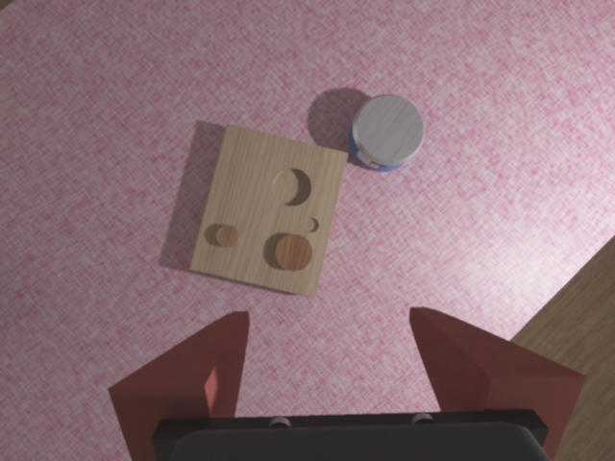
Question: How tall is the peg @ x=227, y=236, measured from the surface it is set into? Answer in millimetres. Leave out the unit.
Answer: 7

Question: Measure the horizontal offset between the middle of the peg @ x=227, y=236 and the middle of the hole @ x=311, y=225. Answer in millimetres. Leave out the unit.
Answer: 95

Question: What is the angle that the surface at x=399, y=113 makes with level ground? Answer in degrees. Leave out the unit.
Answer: 0

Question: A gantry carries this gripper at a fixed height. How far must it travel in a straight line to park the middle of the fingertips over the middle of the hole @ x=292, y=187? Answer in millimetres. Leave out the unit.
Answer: 103

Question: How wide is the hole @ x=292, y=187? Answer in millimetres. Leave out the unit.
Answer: 45

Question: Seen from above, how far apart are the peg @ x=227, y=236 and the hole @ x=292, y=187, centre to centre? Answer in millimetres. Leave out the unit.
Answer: 92

